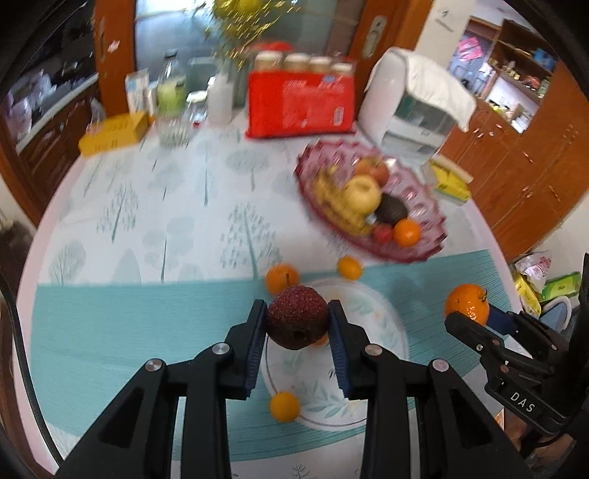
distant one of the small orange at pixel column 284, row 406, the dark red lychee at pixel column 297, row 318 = the small orange
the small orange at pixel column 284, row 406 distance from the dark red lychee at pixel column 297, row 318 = 0.15 m
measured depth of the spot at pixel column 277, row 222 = 0.35 m
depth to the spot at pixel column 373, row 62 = 0.46 m
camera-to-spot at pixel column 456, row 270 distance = 0.37 m
